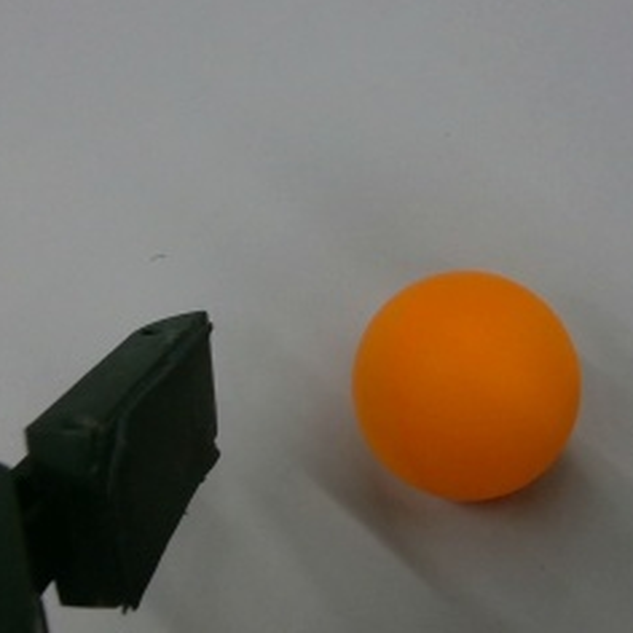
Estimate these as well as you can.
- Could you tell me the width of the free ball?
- 3.8 centimetres
